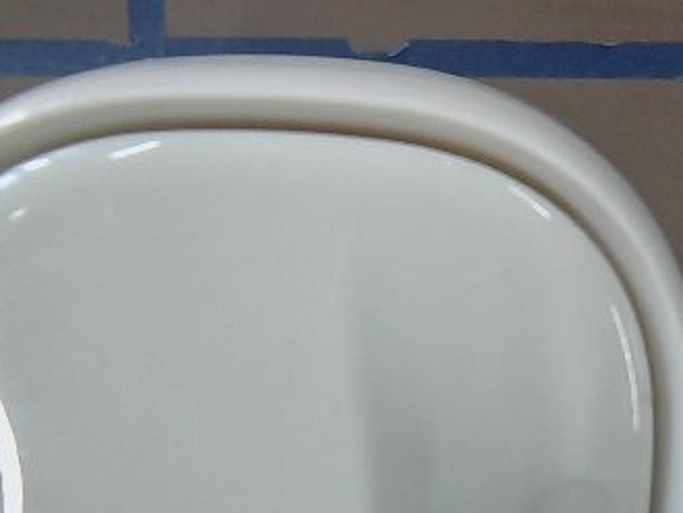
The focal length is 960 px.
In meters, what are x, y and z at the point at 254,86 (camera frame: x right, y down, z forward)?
(-0.012, -0.024, 0.140)

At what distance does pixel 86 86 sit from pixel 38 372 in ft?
0.145

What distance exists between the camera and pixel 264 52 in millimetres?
269

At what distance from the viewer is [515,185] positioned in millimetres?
141

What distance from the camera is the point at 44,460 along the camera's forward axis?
15.6cm

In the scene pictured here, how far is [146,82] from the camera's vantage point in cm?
14.2

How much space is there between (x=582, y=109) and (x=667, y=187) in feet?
0.109

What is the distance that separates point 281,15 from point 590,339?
15.6 cm

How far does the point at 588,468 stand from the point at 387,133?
0.198 feet

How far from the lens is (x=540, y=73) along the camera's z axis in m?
0.262

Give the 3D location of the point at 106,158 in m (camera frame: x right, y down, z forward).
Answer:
(-0.034, -0.014, 0.146)

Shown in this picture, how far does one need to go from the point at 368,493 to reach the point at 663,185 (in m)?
0.152

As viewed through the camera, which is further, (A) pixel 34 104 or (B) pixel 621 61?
(B) pixel 621 61

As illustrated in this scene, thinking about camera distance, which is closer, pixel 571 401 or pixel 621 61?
pixel 571 401

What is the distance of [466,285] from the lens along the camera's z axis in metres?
0.144

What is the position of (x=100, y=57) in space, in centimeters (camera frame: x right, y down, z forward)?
(-6.4, -5.4, 27.4)

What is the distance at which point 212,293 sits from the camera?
0.149 meters

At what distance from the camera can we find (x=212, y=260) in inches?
5.83

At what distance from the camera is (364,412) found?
15.0 cm

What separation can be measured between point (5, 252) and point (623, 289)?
9.2cm

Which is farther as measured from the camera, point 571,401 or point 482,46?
point 482,46
